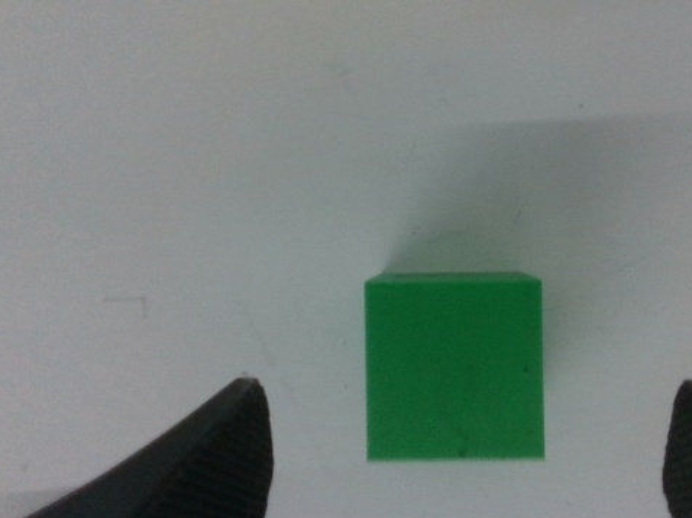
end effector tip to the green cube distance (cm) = 6.6
